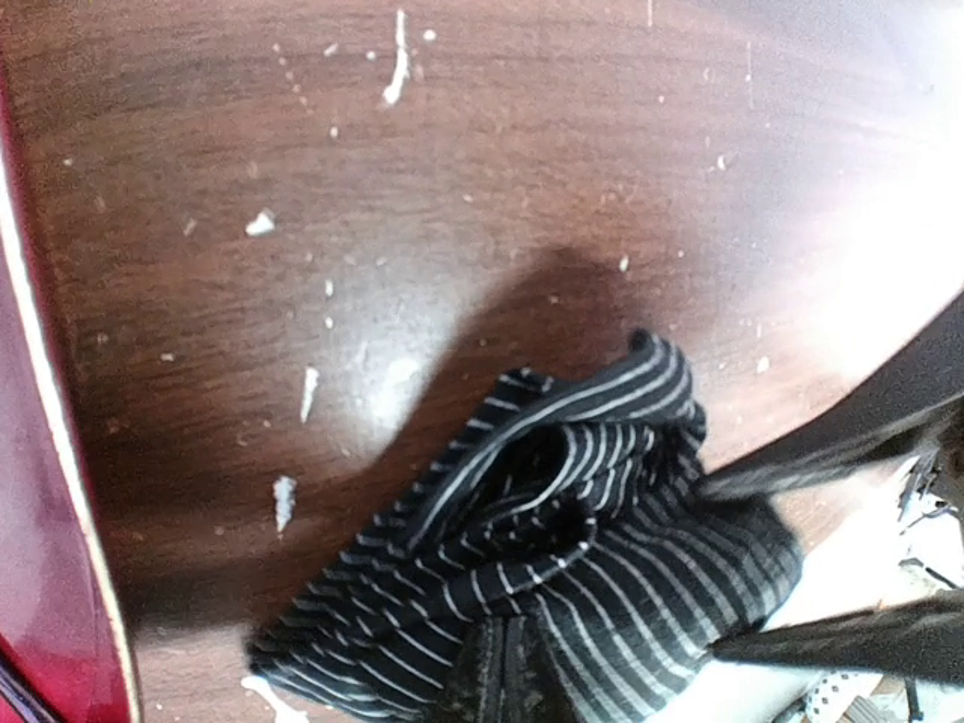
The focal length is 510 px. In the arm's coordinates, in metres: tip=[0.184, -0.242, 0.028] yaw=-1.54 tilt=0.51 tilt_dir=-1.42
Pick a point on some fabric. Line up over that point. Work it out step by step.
Fabric: at (558, 515)
Spot straight below the gripper: (452, 566)
Offset right in the image ~ 0.020 m
Offset up in the image ~ 0.017 m
Image right, in the arm's axes = (cos(yaw), sin(yaw)) = (cos(-1.54), sin(-1.54)) = (0.031, -1.000)
Image up, in the arm's axes = (-sin(yaw), cos(yaw)) = (1.000, 0.031)
Move = offset right * image right + offset up * image up = 0.020 * (0.031, -1.000) + 0.017 * (1.000, 0.031) = (0.018, -0.019) m
New position = tip + move = (0.184, -0.242) + (0.018, -0.019) = (0.202, -0.261) m
Distance to move = sqrt(0.018**2 + (-0.019)**2) = 0.026 m
Lined up already (within 0.02 m)? 0.026 >= 0.02, so no
